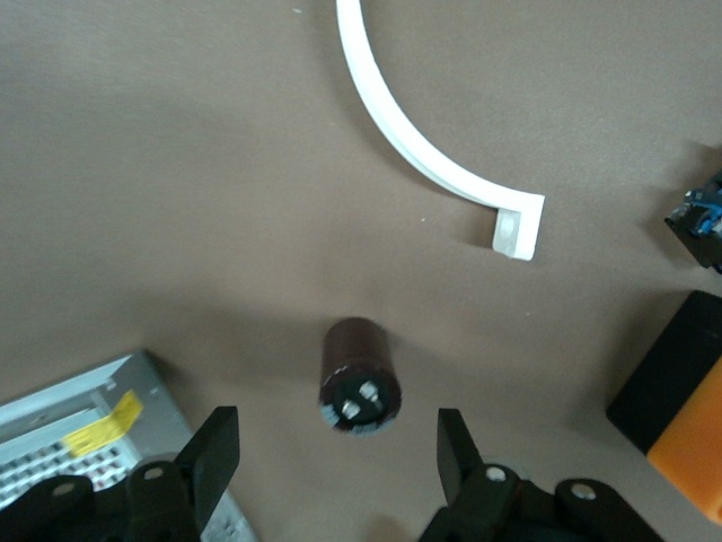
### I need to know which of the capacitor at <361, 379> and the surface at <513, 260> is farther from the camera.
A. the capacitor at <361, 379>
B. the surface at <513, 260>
B.

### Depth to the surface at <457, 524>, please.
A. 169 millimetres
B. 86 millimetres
B.

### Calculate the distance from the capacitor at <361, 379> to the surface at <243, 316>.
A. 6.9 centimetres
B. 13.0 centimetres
A.

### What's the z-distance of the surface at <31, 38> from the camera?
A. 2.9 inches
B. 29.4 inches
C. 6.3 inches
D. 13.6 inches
C.

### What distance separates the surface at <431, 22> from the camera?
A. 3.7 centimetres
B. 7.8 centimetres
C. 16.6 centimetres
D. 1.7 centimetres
C.

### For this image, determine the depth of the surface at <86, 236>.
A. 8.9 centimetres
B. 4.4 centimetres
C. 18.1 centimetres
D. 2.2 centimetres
C.

